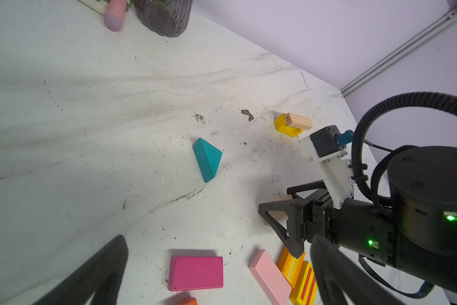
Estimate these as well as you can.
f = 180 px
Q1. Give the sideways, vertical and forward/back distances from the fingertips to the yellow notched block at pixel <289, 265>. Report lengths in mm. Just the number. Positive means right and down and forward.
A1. 102, 181, 101

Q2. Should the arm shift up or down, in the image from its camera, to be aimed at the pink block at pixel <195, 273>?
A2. down

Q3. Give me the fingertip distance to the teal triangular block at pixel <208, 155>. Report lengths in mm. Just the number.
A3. 171

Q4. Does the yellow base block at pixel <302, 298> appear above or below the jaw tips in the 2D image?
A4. below

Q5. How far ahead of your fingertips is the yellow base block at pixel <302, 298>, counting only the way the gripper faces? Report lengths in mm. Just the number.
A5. 73

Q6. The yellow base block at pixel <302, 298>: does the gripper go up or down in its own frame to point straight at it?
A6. down

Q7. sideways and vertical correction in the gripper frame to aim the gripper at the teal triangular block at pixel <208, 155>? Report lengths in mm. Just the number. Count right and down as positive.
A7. -15, 45

